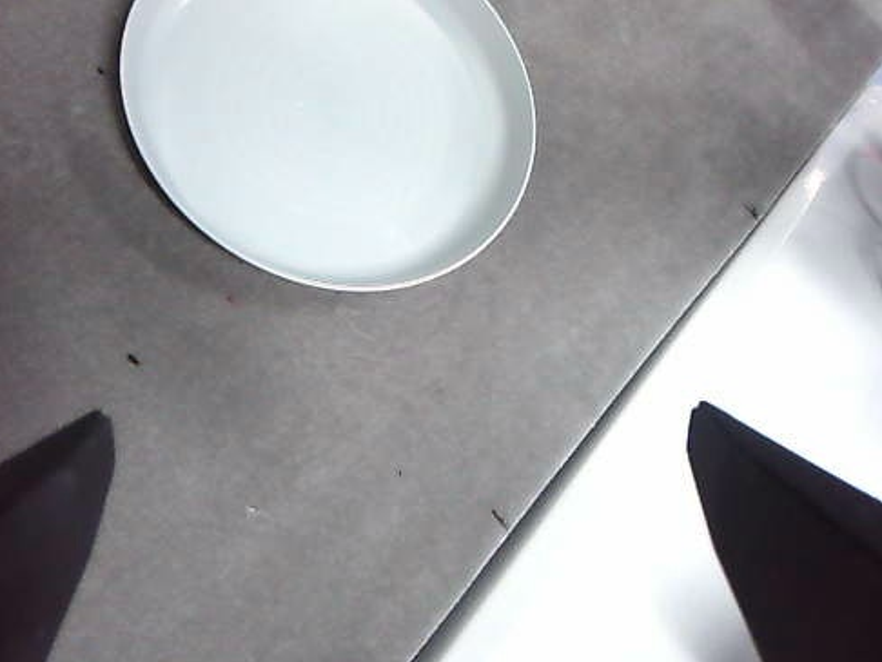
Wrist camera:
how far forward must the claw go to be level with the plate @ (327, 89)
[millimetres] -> Approx. 267 mm.
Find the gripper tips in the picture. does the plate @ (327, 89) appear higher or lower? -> In the picture, the plate @ (327, 89) appears higher than the gripper tips.
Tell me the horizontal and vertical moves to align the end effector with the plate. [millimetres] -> That's 36 mm left and 1 mm up.
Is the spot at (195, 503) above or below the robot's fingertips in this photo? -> In the photo, the spot at (195, 503) is below the robot's fingertips.
